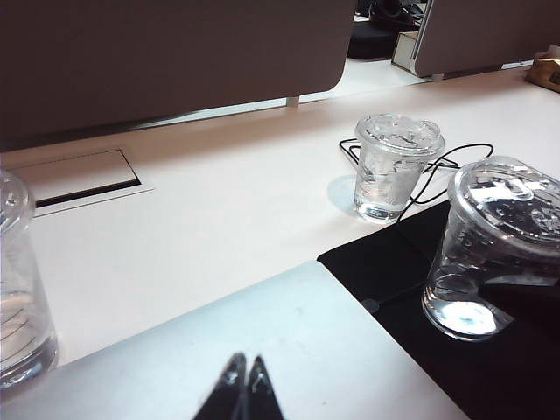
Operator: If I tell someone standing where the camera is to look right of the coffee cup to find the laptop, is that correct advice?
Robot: no
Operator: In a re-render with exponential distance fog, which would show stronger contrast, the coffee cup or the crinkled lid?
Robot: the coffee cup
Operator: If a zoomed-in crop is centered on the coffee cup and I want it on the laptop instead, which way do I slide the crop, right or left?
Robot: left
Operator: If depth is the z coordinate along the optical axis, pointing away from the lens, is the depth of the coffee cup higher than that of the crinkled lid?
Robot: no
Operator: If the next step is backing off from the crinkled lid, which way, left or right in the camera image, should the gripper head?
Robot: left
